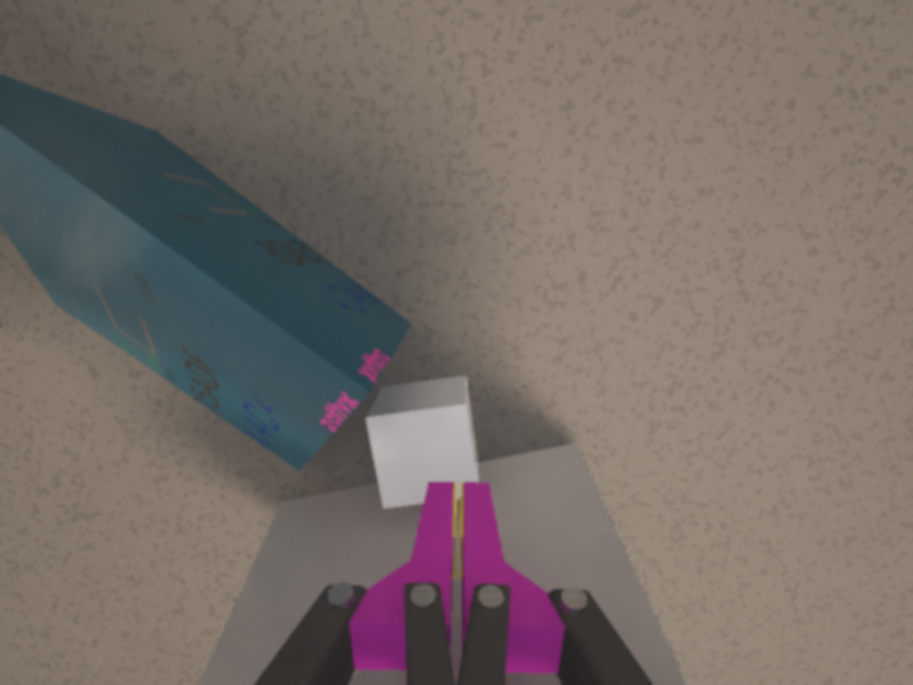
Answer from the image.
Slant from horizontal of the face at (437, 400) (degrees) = 89 deg
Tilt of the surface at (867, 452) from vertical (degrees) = 90 deg
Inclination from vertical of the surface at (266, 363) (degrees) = 43 deg
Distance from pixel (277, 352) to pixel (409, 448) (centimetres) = 5.7 cm
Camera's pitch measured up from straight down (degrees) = 12 deg
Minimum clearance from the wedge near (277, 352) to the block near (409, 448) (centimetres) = 0.5 cm
